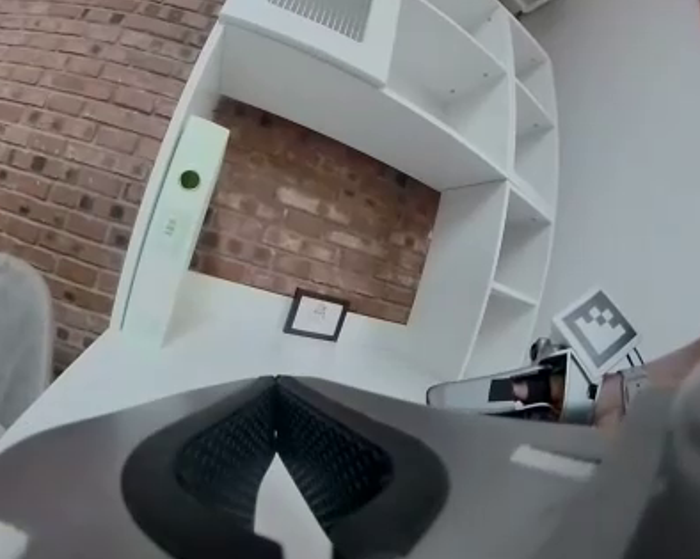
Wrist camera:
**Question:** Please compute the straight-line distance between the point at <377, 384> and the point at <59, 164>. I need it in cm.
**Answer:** 88.4 centimeters

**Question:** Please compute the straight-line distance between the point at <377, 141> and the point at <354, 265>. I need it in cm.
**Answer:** 35.5 centimeters

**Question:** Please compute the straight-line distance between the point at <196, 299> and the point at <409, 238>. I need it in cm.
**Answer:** 67.0 centimeters

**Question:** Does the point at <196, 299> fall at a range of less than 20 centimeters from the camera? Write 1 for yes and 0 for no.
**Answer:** 0

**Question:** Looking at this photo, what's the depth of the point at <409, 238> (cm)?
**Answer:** 89.3 centimeters

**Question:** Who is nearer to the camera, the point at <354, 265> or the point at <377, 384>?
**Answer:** The point at <377, 384>

